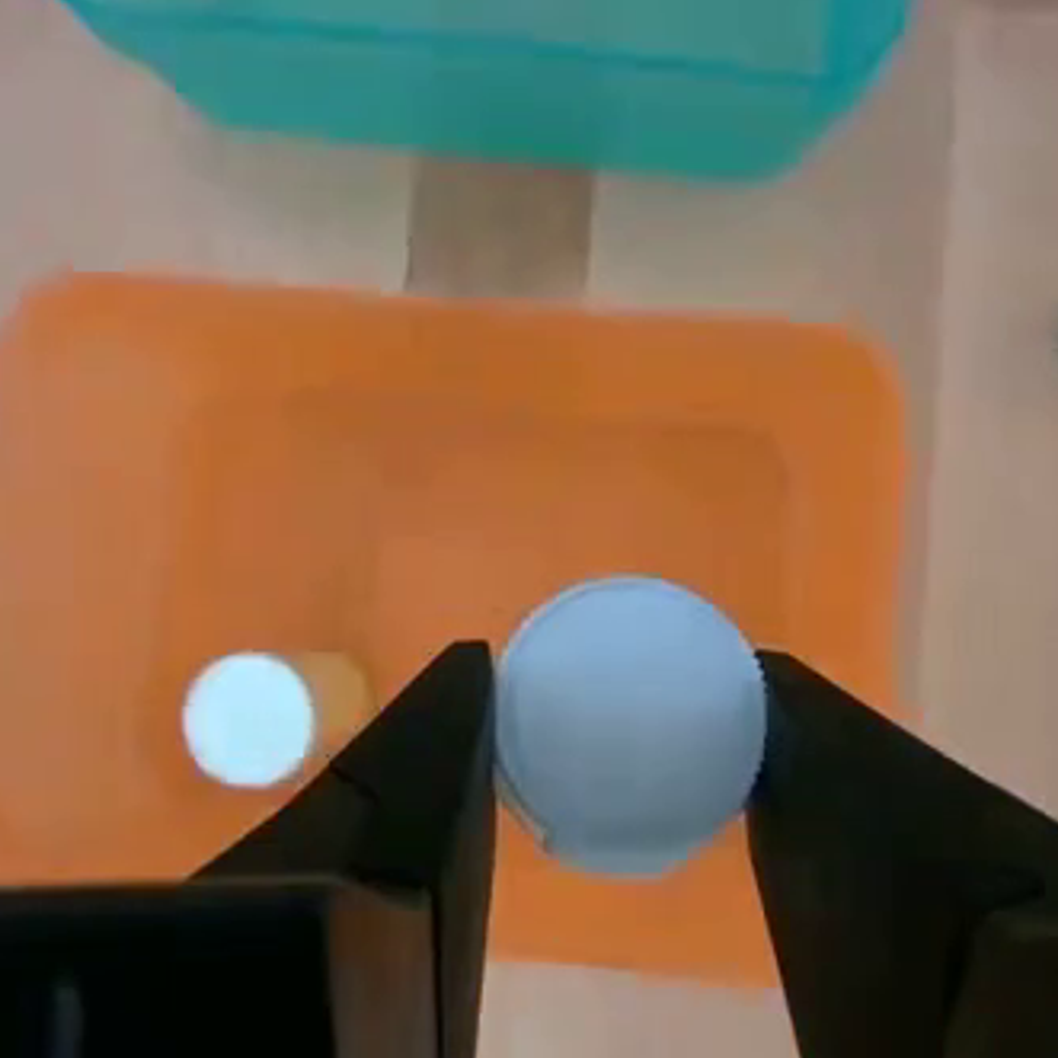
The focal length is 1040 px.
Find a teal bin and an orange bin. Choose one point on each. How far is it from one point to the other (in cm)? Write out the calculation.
Teal bin: at (481, 49), depth ≈ 21.7 cm
Orange bin: at (302, 468), depth ≈ 27.3 cm
Difference across the image ≈ 9.9 cm
Depth difference = 27.3 − 21.7 = 5.6 cm
Straight-line distance = √(difference across the image² + depth difference²) = √(9.9² + 5.6²) = 11.4 cm
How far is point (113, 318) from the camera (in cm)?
21.5
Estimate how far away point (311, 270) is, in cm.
28.0
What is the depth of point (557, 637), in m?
0.099
